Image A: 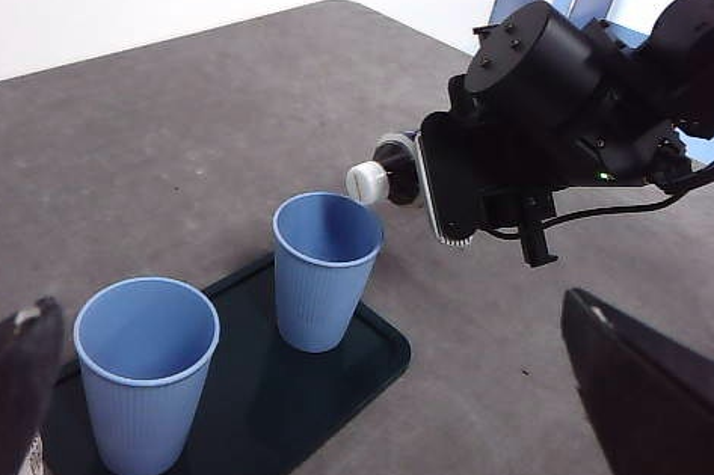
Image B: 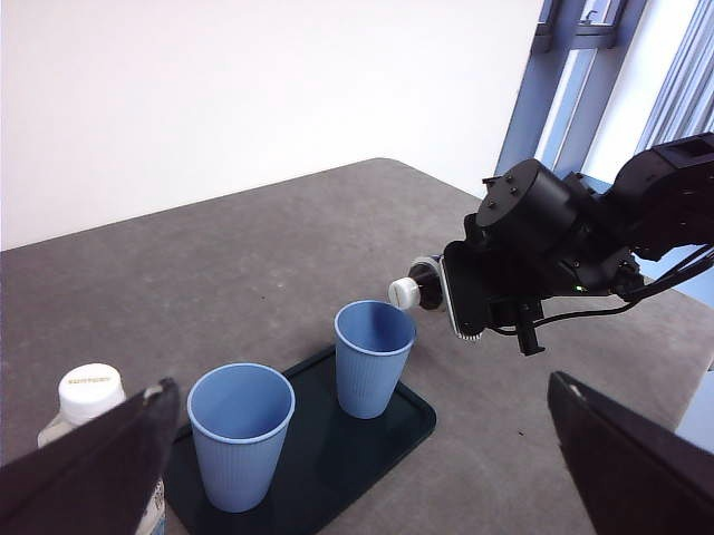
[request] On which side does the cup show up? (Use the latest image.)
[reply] Left
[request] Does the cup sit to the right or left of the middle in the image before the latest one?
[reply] Left
